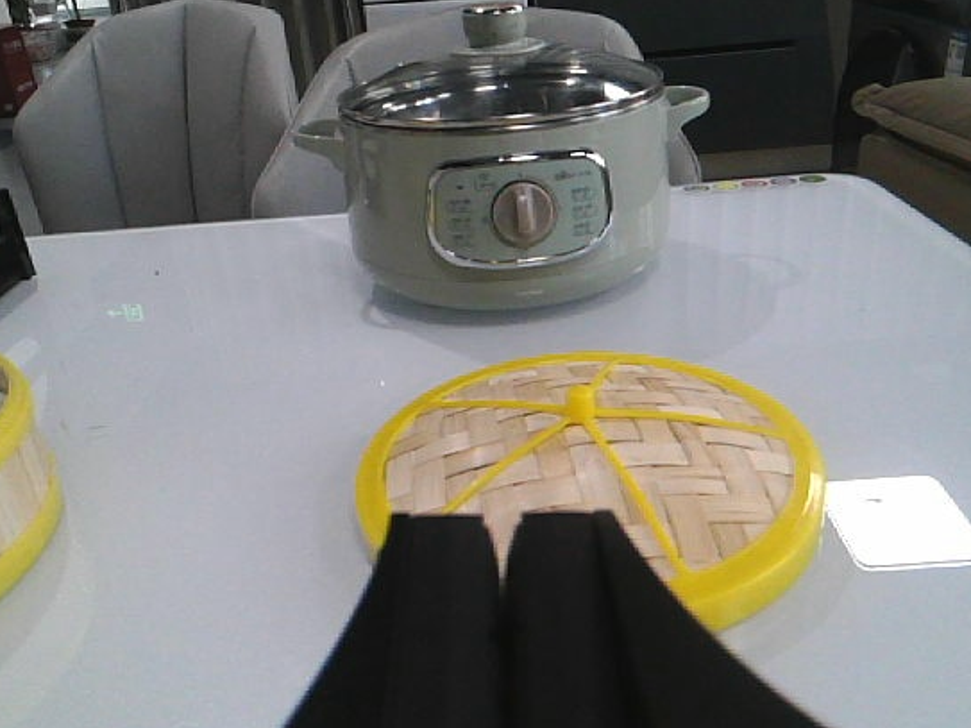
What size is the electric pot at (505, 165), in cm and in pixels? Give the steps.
True span ≈ 25.6 cm
Opposite edges: (341, 97), (662, 240)
Span in pixels = sqrt((662 - 341)^2 + (240 - 97)^2) = 351 px
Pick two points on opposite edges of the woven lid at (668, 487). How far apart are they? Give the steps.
True span ≈ 21.7 cm
Opposite edges: (392, 422), (820, 524)
Span in pixels = sqrt((820 - 392)^2 + (524 - 422)^2) = 440 px
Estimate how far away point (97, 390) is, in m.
0.576
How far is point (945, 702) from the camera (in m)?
0.311
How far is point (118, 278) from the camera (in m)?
0.766
